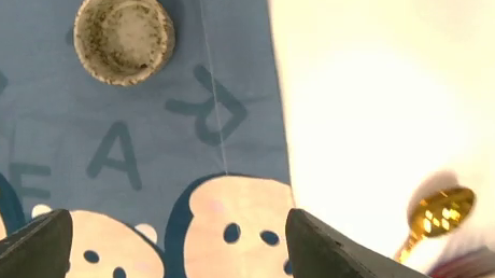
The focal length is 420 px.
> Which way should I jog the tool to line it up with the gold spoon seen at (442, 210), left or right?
Right
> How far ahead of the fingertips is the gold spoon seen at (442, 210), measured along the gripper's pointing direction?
About 8.5 centimeters
